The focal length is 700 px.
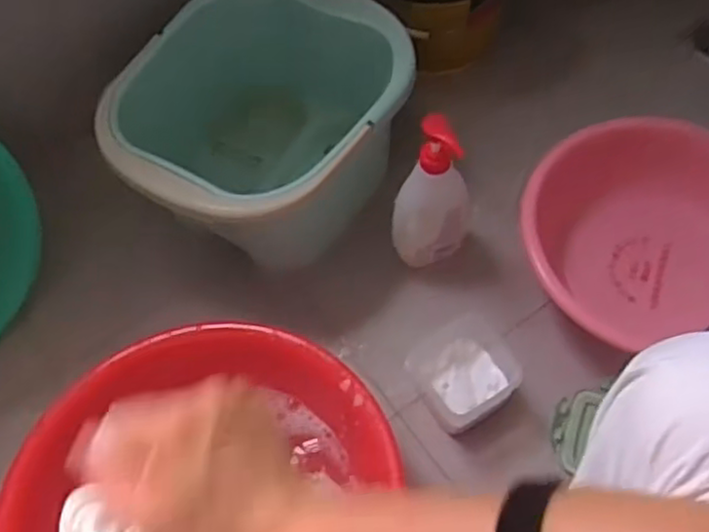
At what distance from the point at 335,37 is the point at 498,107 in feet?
0.895

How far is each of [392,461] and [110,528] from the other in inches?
14.92

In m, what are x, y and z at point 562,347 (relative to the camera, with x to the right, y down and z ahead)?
(0.260, 0.101, 0.866)

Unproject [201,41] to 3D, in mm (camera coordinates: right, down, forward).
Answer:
(-196, -290, 907)

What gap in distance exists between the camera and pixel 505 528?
321 mm

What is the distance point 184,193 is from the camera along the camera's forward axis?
0.773 meters

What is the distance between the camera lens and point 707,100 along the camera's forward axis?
47.56 inches

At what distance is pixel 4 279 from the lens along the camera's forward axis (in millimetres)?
925

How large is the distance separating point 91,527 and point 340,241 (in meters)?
0.565

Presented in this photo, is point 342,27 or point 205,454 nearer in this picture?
point 205,454

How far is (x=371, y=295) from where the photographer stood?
91.8 cm

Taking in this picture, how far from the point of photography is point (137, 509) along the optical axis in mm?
363

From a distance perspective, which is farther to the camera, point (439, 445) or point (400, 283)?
point (400, 283)

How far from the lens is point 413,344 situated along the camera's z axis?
33.55 inches

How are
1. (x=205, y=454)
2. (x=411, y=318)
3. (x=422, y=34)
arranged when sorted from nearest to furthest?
1. (x=205, y=454)
2. (x=411, y=318)
3. (x=422, y=34)

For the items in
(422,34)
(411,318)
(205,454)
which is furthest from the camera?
(422,34)

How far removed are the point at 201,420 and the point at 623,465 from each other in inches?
8.49

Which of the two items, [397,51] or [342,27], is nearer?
[397,51]

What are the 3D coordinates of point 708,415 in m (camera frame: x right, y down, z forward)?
(0.164, 0.069, 0.318)

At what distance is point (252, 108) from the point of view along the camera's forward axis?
977 millimetres

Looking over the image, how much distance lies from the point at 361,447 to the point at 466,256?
0.339 m

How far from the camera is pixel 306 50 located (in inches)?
37.30

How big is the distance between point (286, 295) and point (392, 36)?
34.3cm
